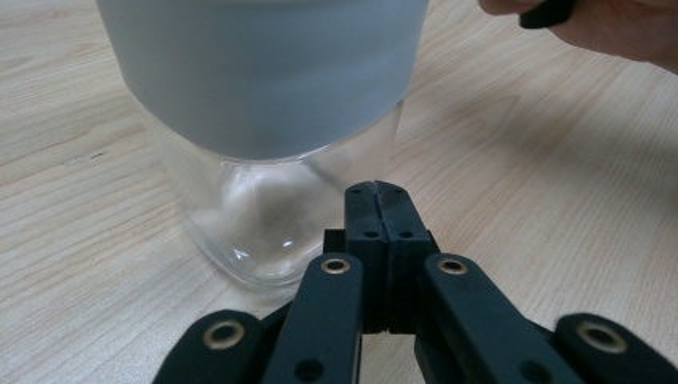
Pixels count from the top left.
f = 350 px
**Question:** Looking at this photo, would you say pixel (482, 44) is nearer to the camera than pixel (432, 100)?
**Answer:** no

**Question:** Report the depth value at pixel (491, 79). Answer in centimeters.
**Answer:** 33.9 cm

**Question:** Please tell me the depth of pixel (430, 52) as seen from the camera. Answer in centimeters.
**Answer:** 35.9 cm

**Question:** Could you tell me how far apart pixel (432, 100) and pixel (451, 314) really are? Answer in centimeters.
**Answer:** 27.7 cm

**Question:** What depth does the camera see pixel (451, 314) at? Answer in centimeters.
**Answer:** 6.1 cm

